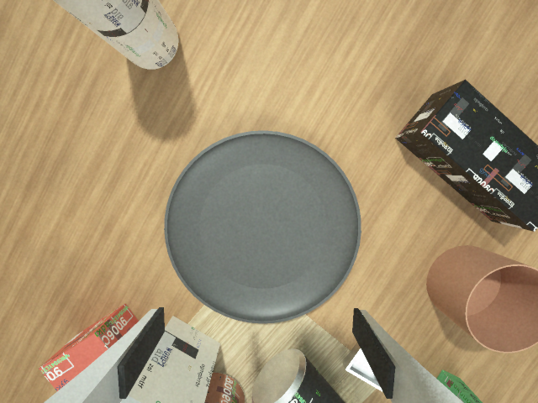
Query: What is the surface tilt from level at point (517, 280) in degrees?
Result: 90
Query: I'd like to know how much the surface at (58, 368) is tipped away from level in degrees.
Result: 0
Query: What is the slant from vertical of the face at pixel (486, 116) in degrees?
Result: 90
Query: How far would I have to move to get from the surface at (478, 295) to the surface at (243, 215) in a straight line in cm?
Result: 26.1
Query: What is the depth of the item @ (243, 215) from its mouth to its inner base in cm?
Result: 1.4
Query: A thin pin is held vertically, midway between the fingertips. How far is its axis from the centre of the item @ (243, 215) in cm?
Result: 0.3
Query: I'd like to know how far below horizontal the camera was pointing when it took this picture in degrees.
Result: 83
